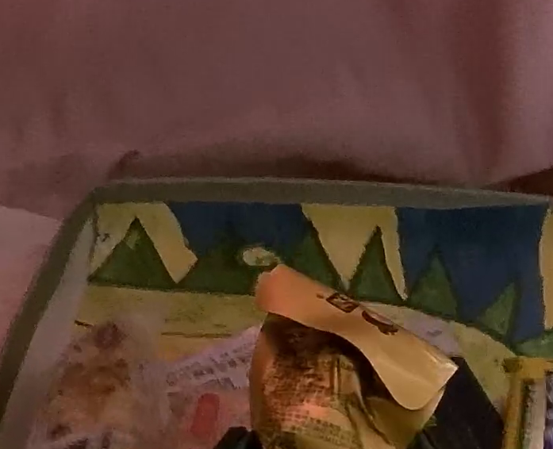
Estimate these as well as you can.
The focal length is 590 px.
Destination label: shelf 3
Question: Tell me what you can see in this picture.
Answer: A shallow box or tray with a painted scene of green triangular trees along its inside holds a shiny gold-coloured package and other wrapped items, with plain pinkish fabric behind it.

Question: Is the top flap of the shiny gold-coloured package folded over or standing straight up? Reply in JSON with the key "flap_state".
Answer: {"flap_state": "folded over"}

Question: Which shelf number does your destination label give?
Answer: The destination label gives shelf 3.

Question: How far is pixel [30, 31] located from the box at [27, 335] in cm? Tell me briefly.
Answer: About 31.4 centimetres, straight-line.

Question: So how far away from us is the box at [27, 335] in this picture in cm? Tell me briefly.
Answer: About 23.2 centimetres from the camera.

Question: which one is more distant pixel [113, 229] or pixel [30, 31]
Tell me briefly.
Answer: Pixel [30, 31], I'd say.

